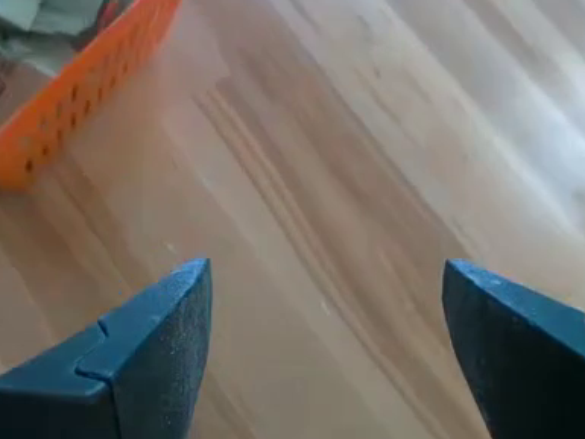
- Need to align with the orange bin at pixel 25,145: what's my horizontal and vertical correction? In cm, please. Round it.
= left 8, then up 2
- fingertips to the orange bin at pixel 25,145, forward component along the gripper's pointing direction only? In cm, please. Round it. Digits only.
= 4
